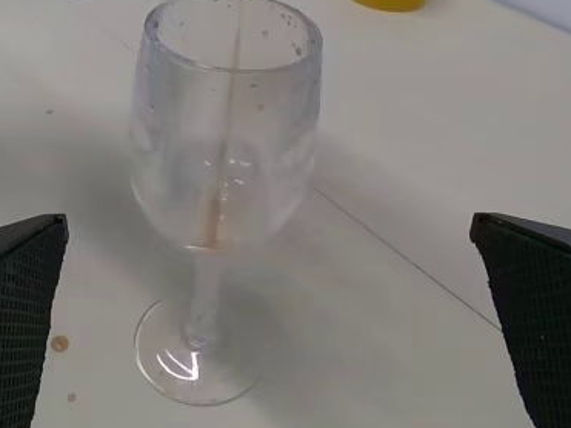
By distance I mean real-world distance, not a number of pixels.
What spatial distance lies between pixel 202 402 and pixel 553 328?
22.4cm

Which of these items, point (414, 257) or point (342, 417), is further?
point (414, 257)

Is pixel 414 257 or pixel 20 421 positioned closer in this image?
pixel 20 421

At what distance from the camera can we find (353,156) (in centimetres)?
44.6

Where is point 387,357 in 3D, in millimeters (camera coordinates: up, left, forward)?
(-73, -51, 323)

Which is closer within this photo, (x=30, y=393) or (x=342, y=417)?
(x=30, y=393)

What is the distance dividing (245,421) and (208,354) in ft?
0.125

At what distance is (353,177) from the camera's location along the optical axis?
428mm

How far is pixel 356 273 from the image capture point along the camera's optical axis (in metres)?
0.362

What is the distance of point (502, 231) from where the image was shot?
0.100 m

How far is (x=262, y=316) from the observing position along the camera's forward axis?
32.7 centimetres

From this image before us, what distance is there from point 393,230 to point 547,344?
31.0cm

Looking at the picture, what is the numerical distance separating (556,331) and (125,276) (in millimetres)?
274

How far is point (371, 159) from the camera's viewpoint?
446mm

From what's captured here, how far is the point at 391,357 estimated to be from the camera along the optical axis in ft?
1.060

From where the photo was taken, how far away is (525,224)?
3.82 inches

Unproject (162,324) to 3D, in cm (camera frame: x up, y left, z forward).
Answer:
(-5.7, 6.4, 31.2)

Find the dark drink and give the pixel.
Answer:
(231, 97)
